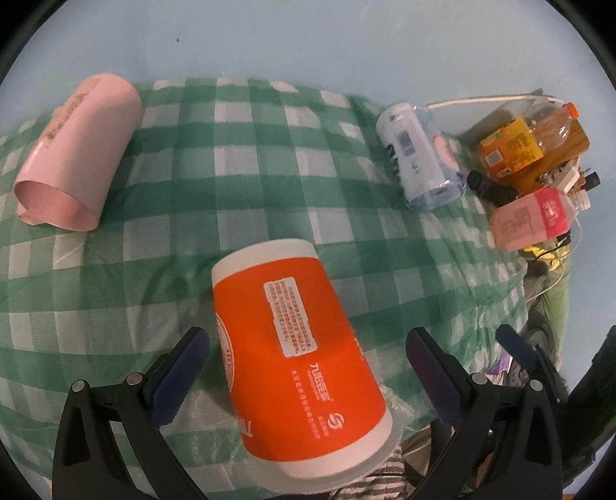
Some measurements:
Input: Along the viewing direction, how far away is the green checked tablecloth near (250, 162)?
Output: Around 0.169 metres.
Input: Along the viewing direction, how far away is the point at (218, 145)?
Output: Around 0.162 metres.
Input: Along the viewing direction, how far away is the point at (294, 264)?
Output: Around 0.100 metres.
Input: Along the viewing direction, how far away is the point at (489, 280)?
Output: Around 0.255 metres.
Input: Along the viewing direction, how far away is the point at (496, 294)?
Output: Around 0.257 metres.
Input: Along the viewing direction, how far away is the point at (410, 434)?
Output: Around 0.163 metres.
